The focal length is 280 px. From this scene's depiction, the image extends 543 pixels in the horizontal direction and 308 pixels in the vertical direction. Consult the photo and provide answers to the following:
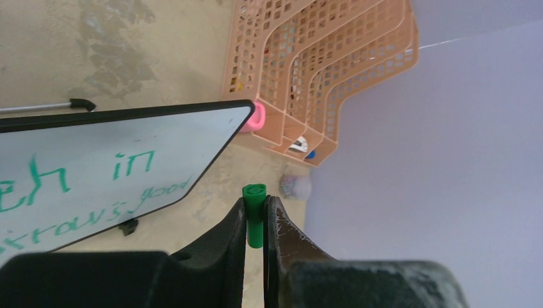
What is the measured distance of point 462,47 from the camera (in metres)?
0.651

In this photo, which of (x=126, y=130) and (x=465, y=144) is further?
(x=465, y=144)

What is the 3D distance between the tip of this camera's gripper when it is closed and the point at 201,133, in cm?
13.2

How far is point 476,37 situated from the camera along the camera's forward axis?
0.638 meters

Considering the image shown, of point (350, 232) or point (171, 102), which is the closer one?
point (171, 102)

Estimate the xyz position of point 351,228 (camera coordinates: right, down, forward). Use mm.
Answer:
(196, 185, 705)

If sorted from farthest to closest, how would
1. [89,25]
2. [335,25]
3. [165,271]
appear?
[335,25], [89,25], [165,271]

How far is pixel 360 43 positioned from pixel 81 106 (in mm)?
476

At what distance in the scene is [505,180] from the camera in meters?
0.546

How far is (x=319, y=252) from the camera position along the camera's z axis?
0.078m

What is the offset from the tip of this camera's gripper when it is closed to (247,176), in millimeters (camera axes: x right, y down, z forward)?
(-49, 15, 408)

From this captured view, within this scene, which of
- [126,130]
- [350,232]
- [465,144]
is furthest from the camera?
[350,232]

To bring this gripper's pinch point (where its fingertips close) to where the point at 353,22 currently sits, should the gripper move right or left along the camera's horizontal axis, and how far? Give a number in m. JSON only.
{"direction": "right", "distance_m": 0.165}

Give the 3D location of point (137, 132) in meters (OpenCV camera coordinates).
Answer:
(-0.098, -0.017, 0.195)

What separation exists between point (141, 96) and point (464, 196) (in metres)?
0.644

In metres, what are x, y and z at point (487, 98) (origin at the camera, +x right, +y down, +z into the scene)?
(0.465, -0.127, 0.596)

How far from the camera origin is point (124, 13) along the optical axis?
363 millimetres

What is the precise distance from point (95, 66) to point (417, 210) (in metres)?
0.661

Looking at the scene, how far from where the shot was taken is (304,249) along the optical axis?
0.271 ft

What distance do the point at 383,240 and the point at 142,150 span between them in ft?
1.979

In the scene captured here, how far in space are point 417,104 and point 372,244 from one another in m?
0.362

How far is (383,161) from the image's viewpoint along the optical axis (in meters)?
0.697

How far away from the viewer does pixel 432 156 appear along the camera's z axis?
633 mm

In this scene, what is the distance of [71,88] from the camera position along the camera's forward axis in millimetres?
313

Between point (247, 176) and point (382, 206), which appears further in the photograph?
point (382, 206)

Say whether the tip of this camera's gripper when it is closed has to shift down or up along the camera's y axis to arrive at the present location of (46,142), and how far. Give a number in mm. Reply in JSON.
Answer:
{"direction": "up", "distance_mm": 33}

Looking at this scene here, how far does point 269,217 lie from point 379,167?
25.46 inches
